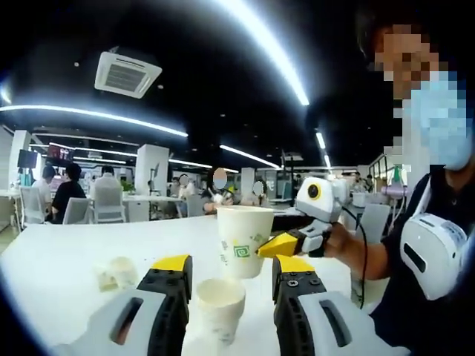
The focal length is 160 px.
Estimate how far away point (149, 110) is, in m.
2.813
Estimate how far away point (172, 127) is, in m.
3.765
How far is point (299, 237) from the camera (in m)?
0.173
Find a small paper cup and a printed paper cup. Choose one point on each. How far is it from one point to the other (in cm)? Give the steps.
Small paper cup: at (220, 305), depth ~ 14.5 cm
Printed paper cup: at (243, 239), depth ~ 15.7 cm
Offset across the image ~ 8.9 cm
Depth offset = 15.7 - 14.5 = 1.2 cm
Distance = sqrt(offset across the image**2 + depth offset**2) = sqrt(8.9**2 + 1.2**2) = 9.0 cm
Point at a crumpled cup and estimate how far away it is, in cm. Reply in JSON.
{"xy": [115, 272], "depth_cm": 22.1}
